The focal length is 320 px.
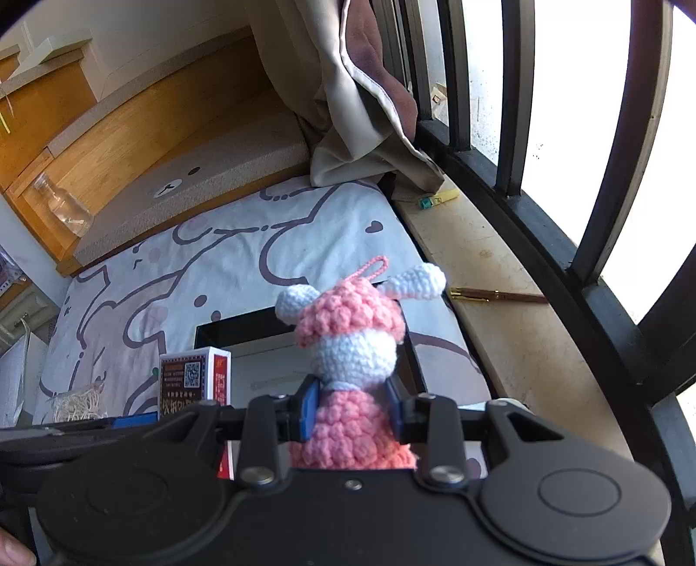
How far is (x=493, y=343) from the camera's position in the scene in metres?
0.364

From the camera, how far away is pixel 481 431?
84mm

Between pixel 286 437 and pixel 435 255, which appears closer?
pixel 286 437

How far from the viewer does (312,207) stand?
1.602ft

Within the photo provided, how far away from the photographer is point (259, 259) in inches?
17.10

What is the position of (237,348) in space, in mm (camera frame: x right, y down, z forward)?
(-125, 49, 329)

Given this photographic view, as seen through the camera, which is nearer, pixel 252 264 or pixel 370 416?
pixel 370 416

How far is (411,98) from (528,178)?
23.1cm

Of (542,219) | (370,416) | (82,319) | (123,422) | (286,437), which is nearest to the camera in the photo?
(286,437)

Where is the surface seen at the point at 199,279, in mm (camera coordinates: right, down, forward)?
(-228, -33, 435)

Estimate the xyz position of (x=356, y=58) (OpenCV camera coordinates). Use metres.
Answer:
(0.002, -0.352, 0.374)

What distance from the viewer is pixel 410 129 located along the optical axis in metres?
0.455

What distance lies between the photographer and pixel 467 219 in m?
0.489

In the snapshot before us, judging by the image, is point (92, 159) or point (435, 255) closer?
point (435, 255)

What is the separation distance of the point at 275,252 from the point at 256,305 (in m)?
0.091

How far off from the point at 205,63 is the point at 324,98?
0.458 meters

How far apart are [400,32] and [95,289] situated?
779 mm

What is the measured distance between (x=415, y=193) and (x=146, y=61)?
3.128 feet

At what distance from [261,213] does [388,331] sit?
433mm

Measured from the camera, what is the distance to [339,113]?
40.4cm

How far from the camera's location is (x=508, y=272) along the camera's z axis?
1.364 ft

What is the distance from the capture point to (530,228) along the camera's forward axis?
31.1 centimetres

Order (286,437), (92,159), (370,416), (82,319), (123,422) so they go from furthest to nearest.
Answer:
(92,159)
(82,319)
(123,422)
(370,416)
(286,437)
